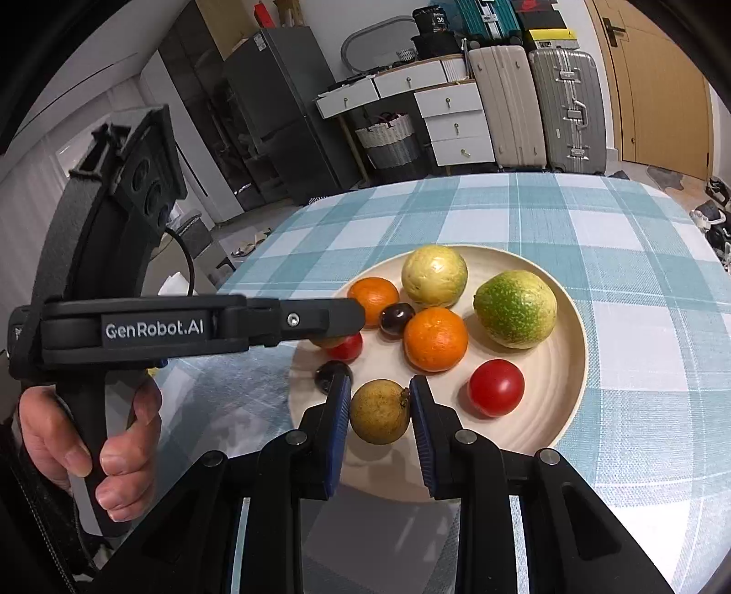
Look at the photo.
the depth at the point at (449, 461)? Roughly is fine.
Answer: 3 in
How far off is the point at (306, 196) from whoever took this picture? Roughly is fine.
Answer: 95 in
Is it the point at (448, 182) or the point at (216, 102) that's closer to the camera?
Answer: the point at (448, 182)
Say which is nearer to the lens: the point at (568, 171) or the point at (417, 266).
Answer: the point at (417, 266)
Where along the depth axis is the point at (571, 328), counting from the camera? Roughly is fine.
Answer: 6 in
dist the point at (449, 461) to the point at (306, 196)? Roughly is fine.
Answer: 107 in
